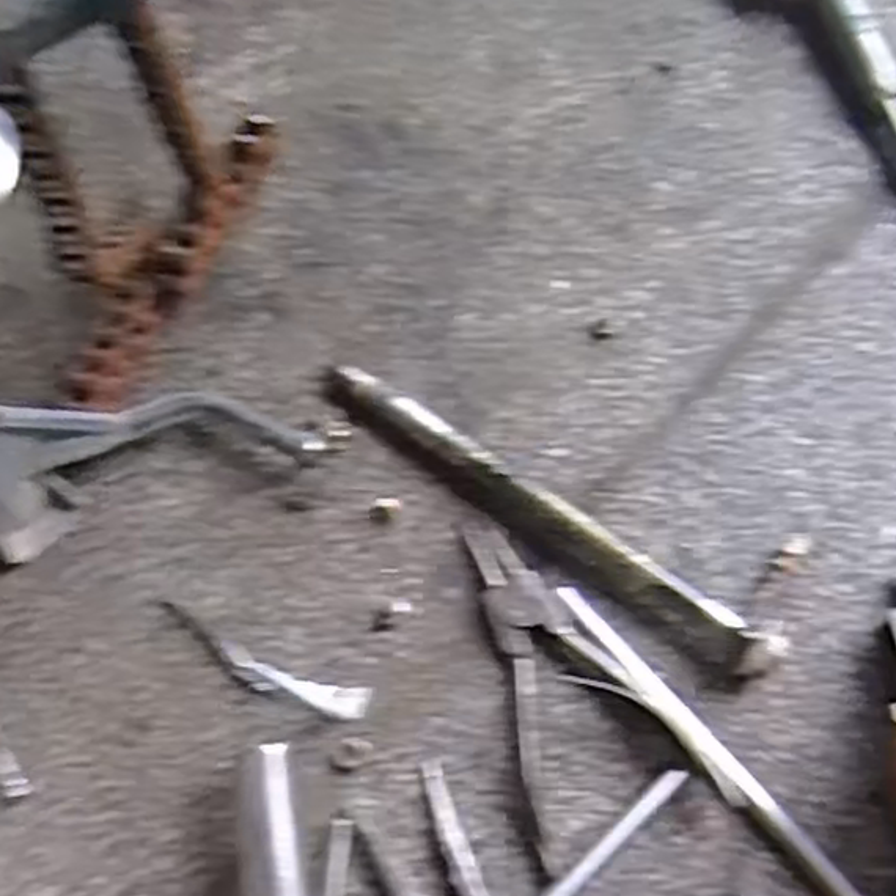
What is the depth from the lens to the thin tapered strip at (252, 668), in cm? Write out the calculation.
Opposite edges: (160, 606), (371, 700)
Actual size across the line of sight ≈ 10.0 cm
Size in pixels = √((371 - 160)² + (700 - 606)²) = 231 px
Focal length ≈ 1070 px
Depth = focal length × actual size / size in pixels = 1070 × 10.0 / 231 = 46.3 cm
